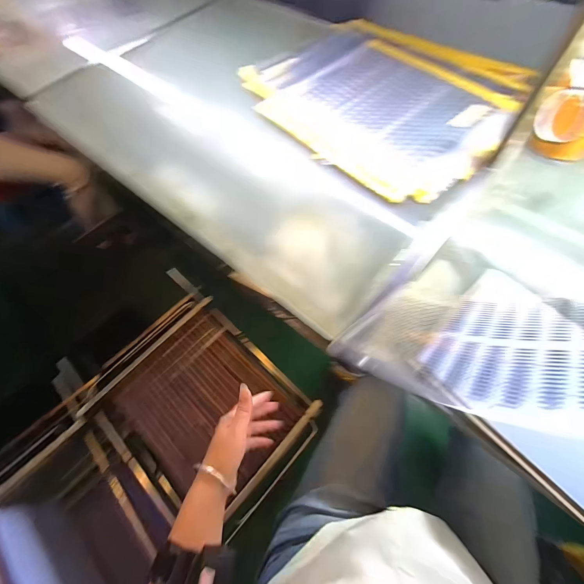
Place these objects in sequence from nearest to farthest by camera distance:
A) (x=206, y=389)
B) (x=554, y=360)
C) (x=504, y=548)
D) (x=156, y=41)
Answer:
(x=554, y=360) < (x=504, y=548) < (x=206, y=389) < (x=156, y=41)

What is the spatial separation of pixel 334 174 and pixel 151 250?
1026 mm

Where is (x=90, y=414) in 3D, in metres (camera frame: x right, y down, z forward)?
(-0.488, 0.298, 0.710)

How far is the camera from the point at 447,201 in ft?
1.756

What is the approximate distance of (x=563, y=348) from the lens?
27.2 centimetres

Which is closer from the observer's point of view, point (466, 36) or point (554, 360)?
point (554, 360)

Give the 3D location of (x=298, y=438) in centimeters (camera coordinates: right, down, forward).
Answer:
(1.4, 33.0, 66.1)

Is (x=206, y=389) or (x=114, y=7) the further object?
(x=114, y=7)

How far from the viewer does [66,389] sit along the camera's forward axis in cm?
78.0

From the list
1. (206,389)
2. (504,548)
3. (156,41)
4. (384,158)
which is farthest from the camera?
(156,41)

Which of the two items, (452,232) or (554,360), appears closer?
(554,360)

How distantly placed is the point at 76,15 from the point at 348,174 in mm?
1465

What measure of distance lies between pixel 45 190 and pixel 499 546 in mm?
1583

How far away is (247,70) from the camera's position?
0.774 m

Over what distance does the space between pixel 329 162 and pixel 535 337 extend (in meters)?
0.481

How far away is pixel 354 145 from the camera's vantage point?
2.035 ft

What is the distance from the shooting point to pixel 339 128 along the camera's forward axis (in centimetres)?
64.4

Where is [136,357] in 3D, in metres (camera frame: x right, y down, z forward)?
(-0.407, 0.171, 0.768)

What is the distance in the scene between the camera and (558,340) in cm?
28.5

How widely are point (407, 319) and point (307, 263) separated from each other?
23.3 centimetres

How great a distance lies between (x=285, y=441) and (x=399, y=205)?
55.5 centimetres

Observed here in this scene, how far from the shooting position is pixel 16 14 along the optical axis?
113.1cm

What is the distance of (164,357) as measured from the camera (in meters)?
0.763
